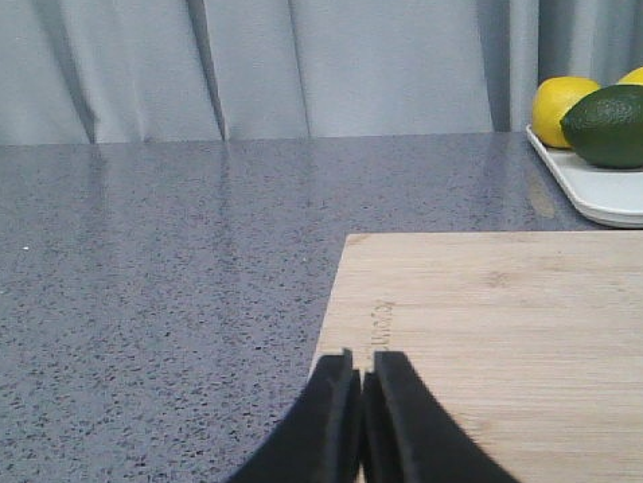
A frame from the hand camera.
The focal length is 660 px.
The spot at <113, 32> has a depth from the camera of 66 cm.
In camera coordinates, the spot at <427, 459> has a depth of 8 cm.
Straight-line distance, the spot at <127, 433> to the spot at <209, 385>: 4 cm.
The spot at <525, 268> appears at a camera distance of 33 cm.
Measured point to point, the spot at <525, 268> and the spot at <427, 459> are 26 cm apart.
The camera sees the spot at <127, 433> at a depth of 26 cm.
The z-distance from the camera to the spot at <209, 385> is 28 cm.
